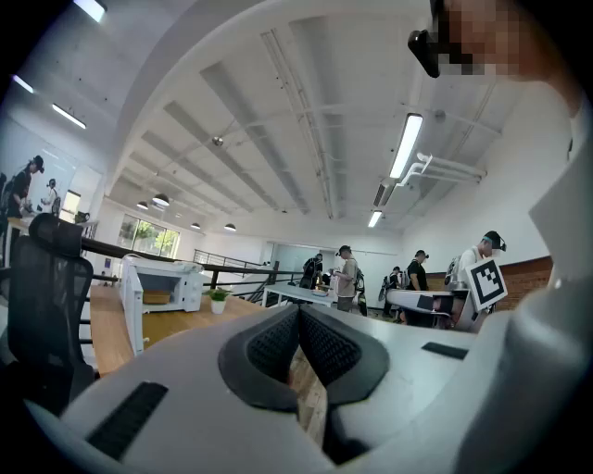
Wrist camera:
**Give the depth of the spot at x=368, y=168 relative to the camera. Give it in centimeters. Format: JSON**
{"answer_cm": 279.8}

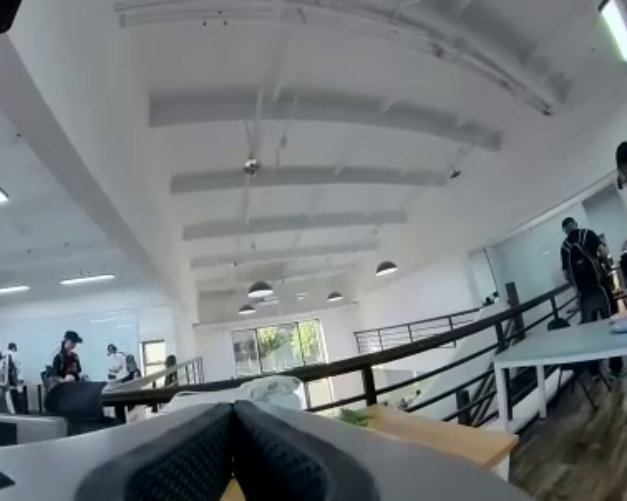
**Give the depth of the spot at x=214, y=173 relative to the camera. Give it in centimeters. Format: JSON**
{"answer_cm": 355.5}

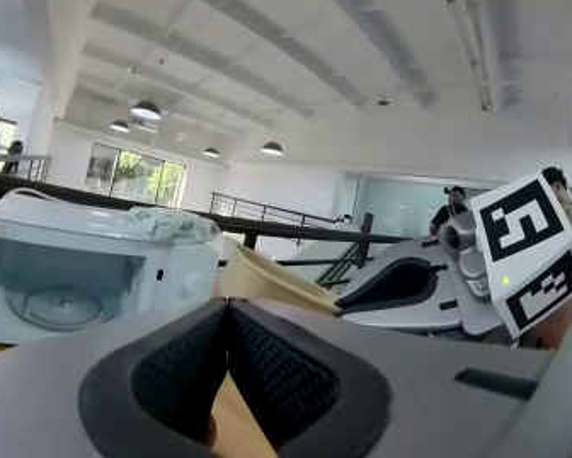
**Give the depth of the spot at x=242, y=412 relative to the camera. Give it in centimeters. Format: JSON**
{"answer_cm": 46.2}

